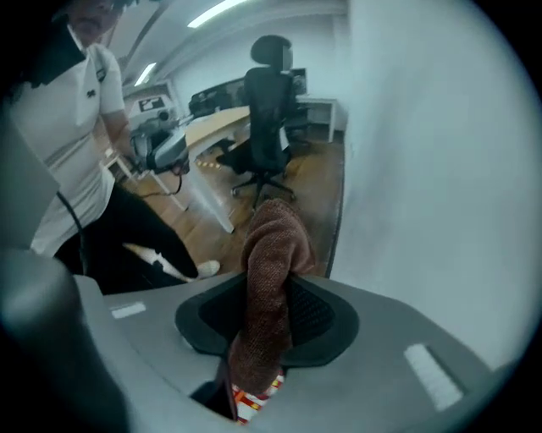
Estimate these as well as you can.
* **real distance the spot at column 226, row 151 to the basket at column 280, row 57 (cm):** basket not found
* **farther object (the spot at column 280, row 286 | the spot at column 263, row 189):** spot at column 263, row 189
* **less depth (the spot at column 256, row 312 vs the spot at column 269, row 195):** spot at column 256, row 312
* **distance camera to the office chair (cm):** 59.0
